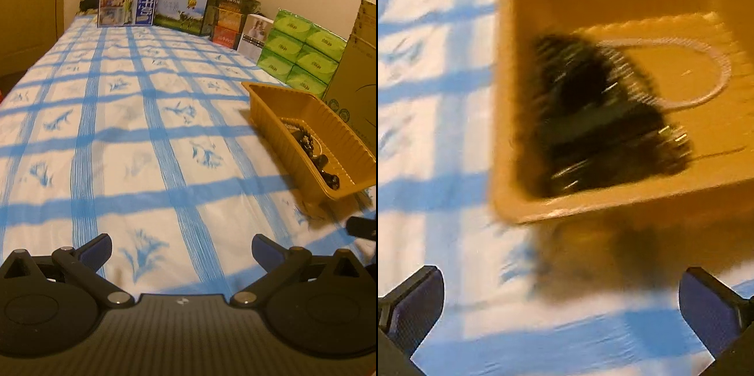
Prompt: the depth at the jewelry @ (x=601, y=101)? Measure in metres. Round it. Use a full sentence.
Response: The jewelry @ (x=601, y=101) lies at roughly 0.28 m from the camera.

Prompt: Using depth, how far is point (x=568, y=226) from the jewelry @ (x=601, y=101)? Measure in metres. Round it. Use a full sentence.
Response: Measured in 3D, the distance from point (x=568, y=226) to the jewelry @ (x=601, y=101) is 0.08 m.

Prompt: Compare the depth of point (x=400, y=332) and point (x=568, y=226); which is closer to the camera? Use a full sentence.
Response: Weighing point (x=400, y=332) against point (x=568, y=226) for camera distance, the nearer is point (x=400, y=332).

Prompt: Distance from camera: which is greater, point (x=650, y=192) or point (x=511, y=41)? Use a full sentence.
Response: Ranking point (x=650, y=192) and point (x=511, y=41) by depth, the farther comes out as point (x=511, y=41).

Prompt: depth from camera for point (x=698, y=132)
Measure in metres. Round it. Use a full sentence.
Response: Seen from the camera, point (x=698, y=132) lies at a depth of 0.30 m.

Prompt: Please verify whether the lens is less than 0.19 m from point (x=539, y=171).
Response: No

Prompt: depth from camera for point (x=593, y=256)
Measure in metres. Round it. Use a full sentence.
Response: Point (x=593, y=256) is at a depth of 0.25 m.

